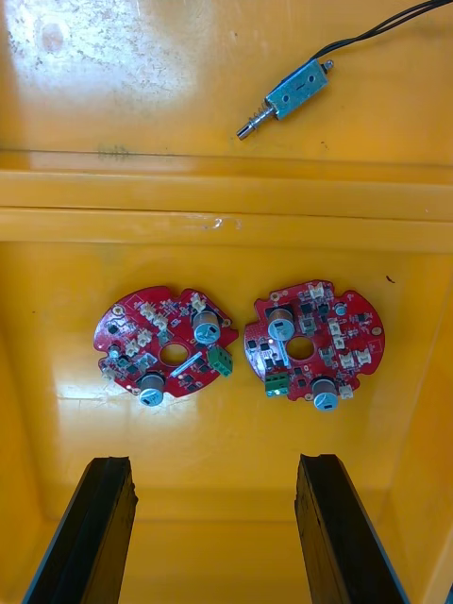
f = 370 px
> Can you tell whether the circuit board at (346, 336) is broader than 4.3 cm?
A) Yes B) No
A
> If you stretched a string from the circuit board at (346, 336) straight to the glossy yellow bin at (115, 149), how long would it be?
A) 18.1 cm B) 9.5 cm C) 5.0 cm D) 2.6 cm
A
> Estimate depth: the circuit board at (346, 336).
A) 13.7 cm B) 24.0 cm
B
